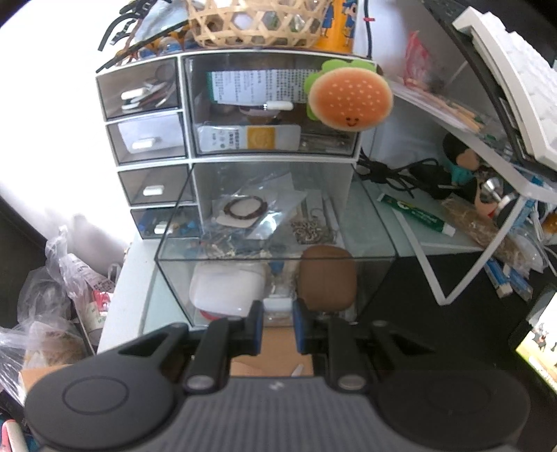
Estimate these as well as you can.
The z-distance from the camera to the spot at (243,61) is 15.2 centimeters.
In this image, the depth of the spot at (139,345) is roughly 7.3 centimeters.
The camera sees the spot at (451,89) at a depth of 21.8 centimeters.
